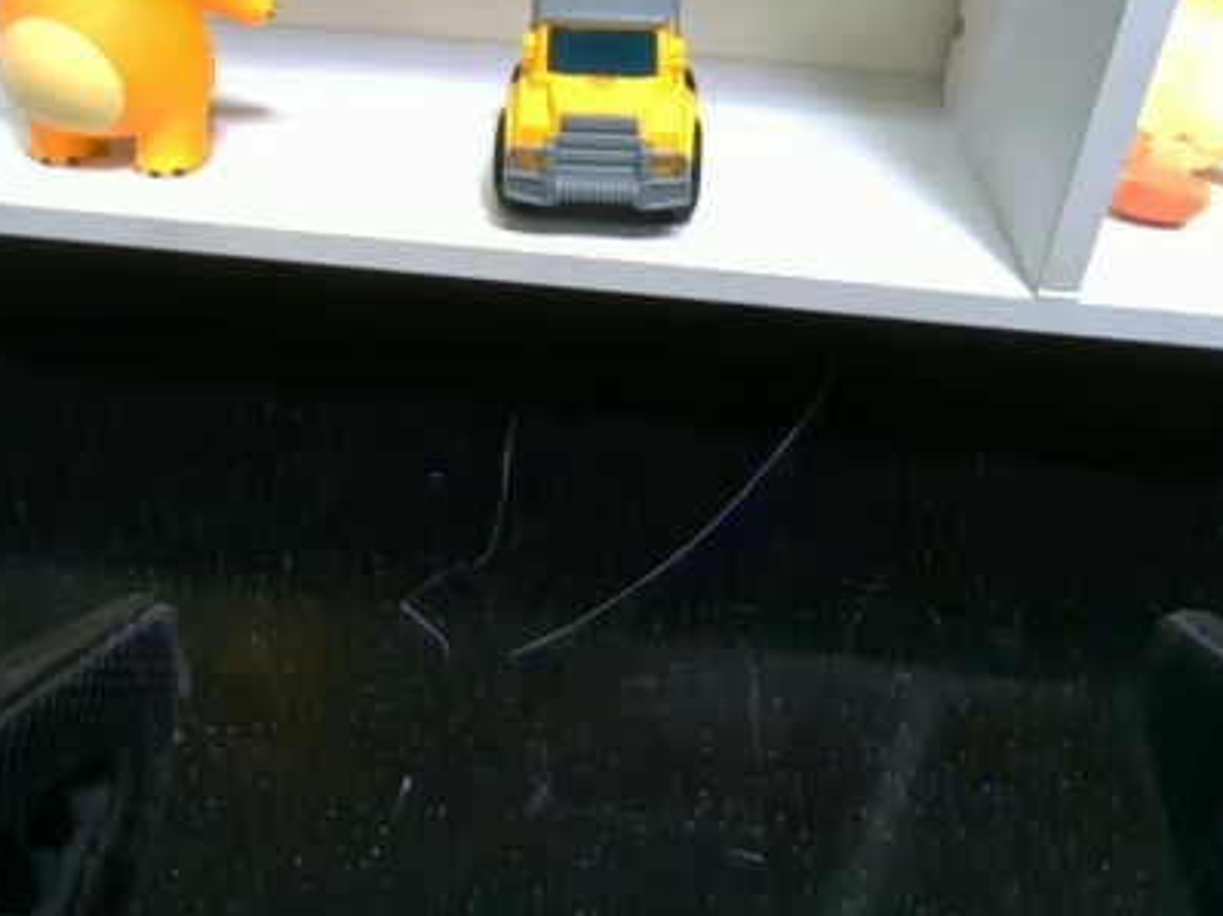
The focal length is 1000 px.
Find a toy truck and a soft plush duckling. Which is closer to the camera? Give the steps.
Toy truck: at (597, 121), depth ≈ 28.6 cm
Soft plush duckling: at (1218, 99), depth ≈ 33.3 cm
Comparison: 28.6 < 33.3
Closer to the camera: toy truck
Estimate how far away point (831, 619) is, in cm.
30.7
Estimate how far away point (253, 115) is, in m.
0.382
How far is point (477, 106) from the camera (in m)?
0.396
